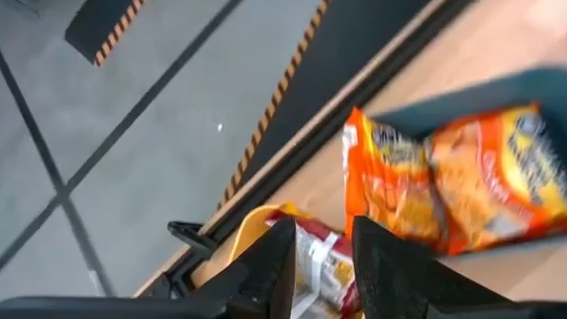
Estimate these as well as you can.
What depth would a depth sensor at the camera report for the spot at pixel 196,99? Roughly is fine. 1.7 meters
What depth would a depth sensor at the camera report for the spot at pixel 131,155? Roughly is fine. 1.7 meters
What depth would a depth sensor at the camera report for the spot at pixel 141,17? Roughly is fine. 2.0 meters
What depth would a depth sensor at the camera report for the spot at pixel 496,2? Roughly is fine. 0.4 meters
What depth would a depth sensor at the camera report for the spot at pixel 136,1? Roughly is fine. 2.1 meters
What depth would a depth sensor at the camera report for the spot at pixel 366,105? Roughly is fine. 0.4 meters
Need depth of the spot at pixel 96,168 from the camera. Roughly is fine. 1.8 meters
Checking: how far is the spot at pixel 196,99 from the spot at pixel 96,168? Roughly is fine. 0.7 meters
